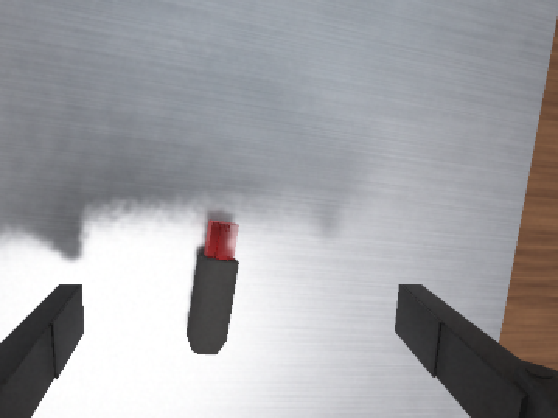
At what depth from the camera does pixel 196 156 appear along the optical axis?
0.645 ft

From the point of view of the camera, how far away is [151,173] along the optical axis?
0.625ft

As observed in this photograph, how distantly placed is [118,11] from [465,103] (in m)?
0.166

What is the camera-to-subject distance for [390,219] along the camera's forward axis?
9.17 inches

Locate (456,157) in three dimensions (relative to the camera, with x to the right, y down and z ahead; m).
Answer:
(0.085, -0.025, 0.242)

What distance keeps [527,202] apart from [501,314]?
60 millimetres

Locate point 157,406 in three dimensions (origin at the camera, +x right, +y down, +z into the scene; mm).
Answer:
(-54, 87, 201)

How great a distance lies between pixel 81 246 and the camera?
0.601 feet

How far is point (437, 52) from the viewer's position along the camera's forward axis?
0.233m

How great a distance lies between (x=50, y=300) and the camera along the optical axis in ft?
0.422

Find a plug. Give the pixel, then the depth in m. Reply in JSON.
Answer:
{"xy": [213, 289], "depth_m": 0.190}

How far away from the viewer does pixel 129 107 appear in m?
0.185

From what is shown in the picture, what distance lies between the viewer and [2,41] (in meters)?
0.167
